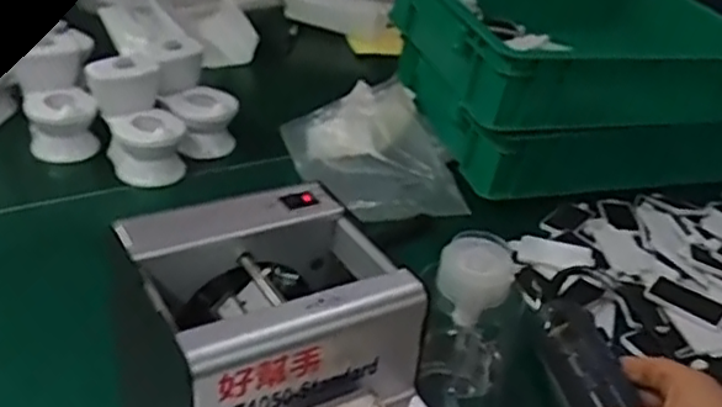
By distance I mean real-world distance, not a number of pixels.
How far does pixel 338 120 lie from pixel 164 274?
395 millimetres

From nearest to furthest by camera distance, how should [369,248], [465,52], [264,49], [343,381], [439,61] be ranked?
[343,381]
[369,248]
[465,52]
[439,61]
[264,49]

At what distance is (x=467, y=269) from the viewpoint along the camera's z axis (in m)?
0.411

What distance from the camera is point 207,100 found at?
75.1 cm

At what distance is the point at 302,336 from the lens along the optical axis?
33.7 centimetres

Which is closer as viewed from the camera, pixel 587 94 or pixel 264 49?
pixel 587 94

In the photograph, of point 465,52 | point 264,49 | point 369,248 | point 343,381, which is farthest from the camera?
point 264,49

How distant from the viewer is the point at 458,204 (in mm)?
705

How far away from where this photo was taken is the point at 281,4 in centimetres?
111.7

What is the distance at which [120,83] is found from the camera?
27.62 inches

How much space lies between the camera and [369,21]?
3.552 feet

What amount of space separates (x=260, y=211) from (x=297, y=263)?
41mm

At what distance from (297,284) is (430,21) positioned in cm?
38.5

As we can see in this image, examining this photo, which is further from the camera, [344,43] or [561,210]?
[344,43]

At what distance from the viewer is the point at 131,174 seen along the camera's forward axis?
2.283ft

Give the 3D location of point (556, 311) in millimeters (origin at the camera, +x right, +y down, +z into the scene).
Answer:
(138, 76, 530)

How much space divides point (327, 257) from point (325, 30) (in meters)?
0.709

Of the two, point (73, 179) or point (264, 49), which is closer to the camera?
point (73, 179)

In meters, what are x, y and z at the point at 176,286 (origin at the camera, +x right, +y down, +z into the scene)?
(-0.096, 0.043, 0.391)

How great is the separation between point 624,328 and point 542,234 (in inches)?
5.12

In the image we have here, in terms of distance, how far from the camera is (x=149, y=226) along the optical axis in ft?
1.286

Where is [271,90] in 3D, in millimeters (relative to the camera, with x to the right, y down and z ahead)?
(-115, -145, 960)

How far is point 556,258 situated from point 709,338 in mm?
134
